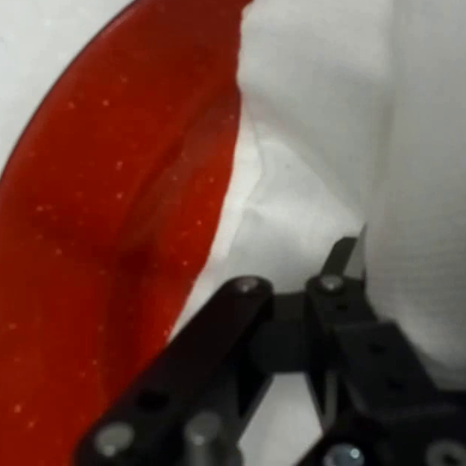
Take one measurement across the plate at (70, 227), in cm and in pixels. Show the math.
Actual size ≈ 6.3 cm
Edge pixels: (19, 140), (217, 222)
Size in the image = √((217 − 19)² + (222 − 140)²) = 214 px
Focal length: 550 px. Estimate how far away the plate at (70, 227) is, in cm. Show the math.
Distance = focal length × actual size ÷ size in the image = 550 × 6.3 ÷ 214 = 16.2 cm
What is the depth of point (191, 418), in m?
0.089
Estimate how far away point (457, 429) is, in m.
0.075
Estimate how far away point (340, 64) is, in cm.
13.4
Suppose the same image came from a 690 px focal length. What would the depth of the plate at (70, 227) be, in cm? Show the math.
Distance = focal length × actual size ÷ size in the image = 690 × 6.3 ÷ 214 = 20.3 cm
